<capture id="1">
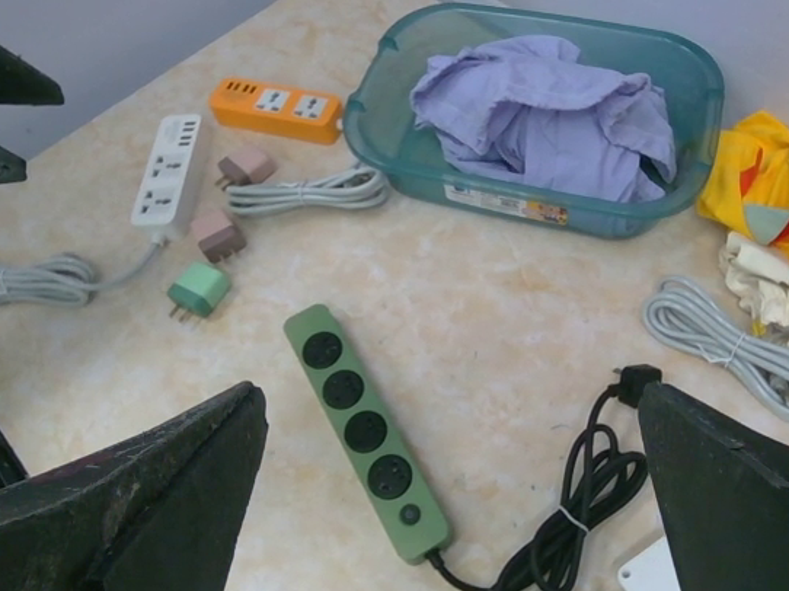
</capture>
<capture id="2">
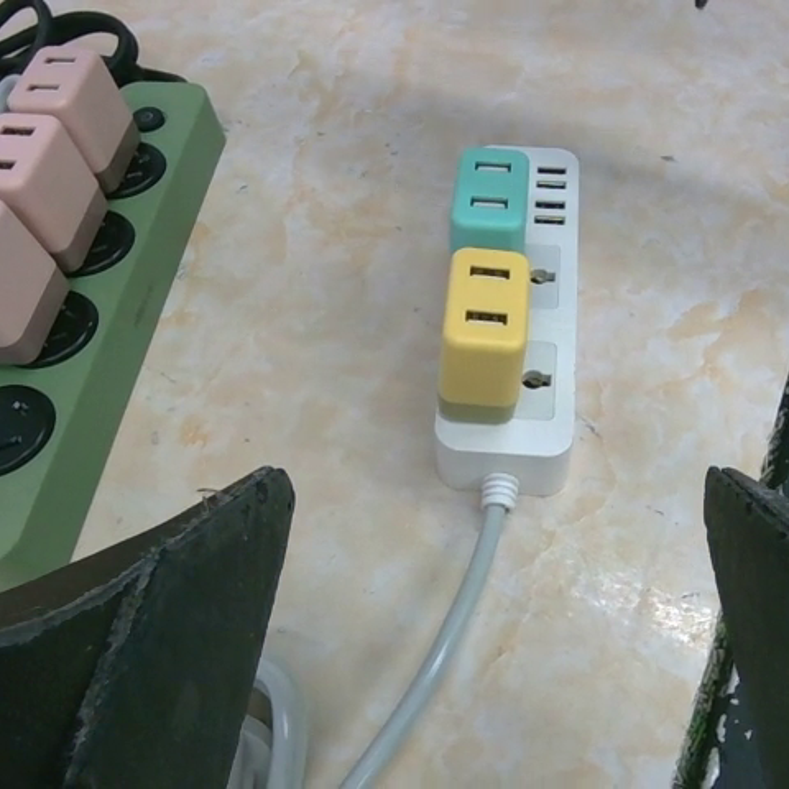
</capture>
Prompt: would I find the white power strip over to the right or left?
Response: right

